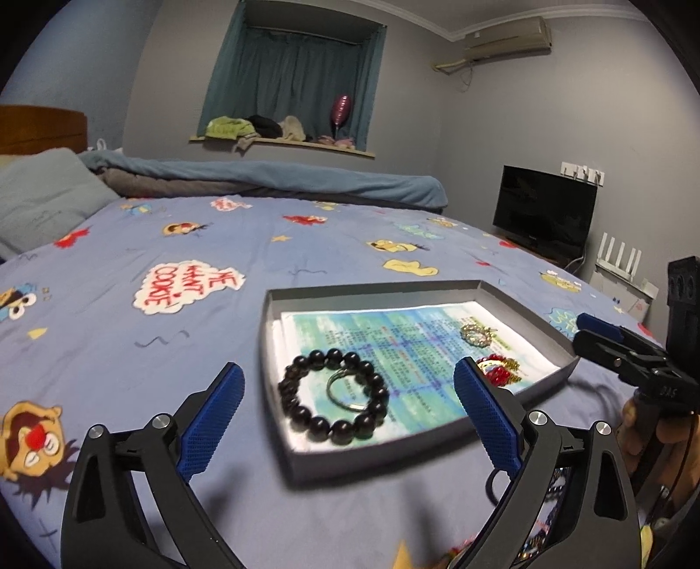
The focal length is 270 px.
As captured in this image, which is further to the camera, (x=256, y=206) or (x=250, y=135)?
(x=250, y=135)

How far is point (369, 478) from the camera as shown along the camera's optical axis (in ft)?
0.426

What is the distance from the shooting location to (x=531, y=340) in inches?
10.70

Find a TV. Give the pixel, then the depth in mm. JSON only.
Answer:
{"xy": [544, 215], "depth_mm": 1267}

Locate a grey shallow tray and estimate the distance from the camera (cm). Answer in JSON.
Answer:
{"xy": [394, 290], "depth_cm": 31.9}

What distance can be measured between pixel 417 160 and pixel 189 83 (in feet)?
7.352

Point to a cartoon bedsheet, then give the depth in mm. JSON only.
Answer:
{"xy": [175, 280], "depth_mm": 307}

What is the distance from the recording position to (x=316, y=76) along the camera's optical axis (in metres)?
2.206

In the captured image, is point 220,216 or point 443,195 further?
point 443,195

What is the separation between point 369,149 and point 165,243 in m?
2.211

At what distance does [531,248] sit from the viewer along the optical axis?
1376 mm

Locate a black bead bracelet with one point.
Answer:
(334, 390)

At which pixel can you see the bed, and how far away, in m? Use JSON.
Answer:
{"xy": [386, 503], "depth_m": 0.115}

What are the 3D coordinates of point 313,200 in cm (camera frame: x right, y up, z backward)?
(-16.2, 38.5, -111.7)

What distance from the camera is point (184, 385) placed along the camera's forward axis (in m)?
0.171

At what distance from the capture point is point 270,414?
0.553 ft

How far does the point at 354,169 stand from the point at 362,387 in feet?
7.772

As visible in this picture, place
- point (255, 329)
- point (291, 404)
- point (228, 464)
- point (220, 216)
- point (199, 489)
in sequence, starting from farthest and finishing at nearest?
1. point (220, 216)
2. point (255, 329)
3. point (291, 404)
4. point (228, 464)
5. point (199, 489)

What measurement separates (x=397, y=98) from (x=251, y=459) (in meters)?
2.733

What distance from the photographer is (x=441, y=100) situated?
2147 mm

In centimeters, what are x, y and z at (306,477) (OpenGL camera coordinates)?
(-2.4, -10.3, -12.0)

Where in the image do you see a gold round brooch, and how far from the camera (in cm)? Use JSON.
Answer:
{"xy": [476, 335], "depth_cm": 29.0}

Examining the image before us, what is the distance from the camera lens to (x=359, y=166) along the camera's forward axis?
227.0cm
